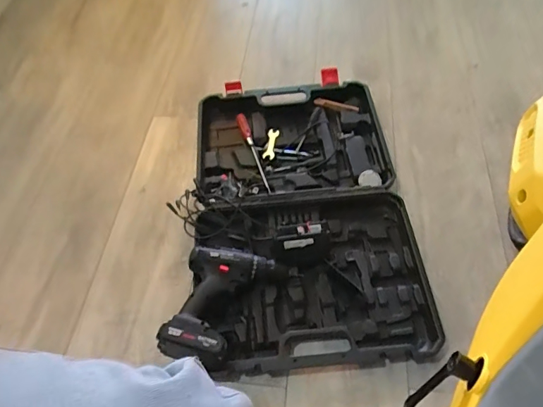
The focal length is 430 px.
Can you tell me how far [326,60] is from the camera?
3.697 feet

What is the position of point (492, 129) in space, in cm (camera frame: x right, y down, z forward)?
(50.6, -17.0, 99.1)

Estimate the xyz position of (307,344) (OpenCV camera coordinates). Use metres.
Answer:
(0.063, 0.247, 0.756)

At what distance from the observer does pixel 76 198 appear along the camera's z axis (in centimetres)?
99.4

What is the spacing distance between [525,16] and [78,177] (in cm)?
129.2

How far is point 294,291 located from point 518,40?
3.116 feet

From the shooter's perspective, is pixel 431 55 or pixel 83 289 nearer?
pixel 83 289

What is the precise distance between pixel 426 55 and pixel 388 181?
1.469ft

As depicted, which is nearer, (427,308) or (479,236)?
(427,308)

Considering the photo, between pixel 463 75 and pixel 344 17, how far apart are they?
1.116 ft

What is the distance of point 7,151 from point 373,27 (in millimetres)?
962

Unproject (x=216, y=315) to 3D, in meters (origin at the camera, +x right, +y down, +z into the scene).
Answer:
(-0.095, 0.193, 0.746)

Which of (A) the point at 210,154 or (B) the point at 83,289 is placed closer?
(B) the point at 83,289

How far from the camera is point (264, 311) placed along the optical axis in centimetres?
76.6

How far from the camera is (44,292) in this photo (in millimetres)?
892

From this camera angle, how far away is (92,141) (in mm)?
1120

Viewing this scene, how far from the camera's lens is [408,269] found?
791 millimetres

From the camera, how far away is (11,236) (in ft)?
3.098

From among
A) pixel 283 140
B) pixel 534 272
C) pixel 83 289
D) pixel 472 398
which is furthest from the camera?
pixel 283 140

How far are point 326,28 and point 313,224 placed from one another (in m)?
0.590

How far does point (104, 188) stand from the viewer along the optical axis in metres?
1.001

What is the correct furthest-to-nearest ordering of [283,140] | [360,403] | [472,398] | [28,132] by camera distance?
[28,132] → [283,140] → [360,403] → [472,398]

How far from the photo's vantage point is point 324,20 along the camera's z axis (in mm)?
1142
